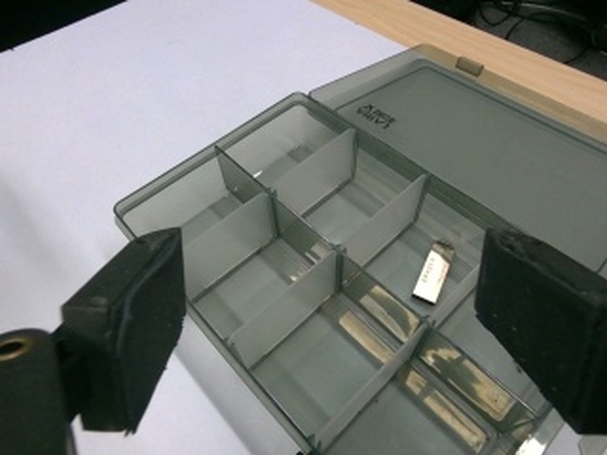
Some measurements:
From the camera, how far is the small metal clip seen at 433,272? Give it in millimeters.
217
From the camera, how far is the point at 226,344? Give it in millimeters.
161
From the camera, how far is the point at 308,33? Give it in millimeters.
363
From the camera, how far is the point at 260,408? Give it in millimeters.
186
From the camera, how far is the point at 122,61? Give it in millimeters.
351
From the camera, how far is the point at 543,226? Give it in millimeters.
229
